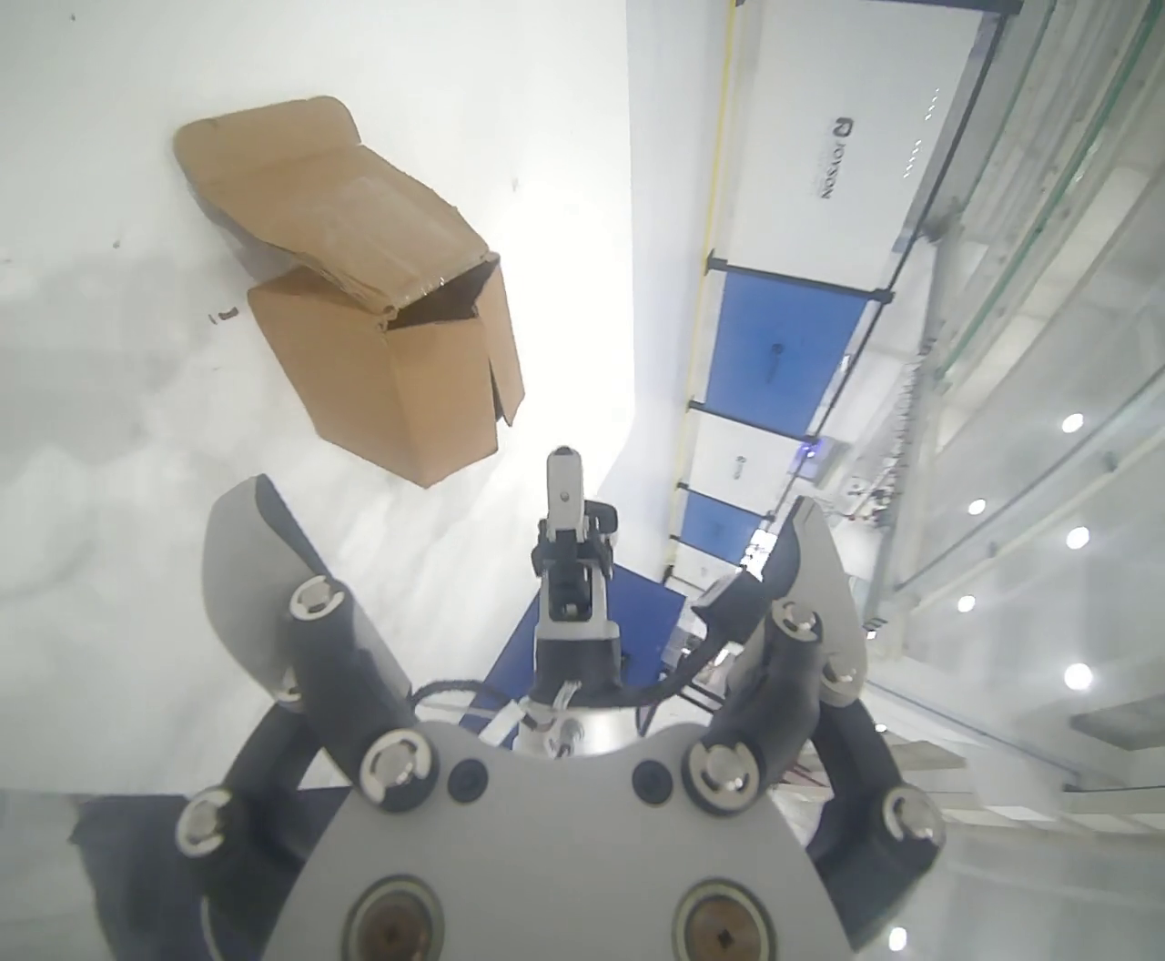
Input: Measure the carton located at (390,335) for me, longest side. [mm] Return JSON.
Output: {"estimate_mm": 164}
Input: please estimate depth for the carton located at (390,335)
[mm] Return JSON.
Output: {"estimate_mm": 151}
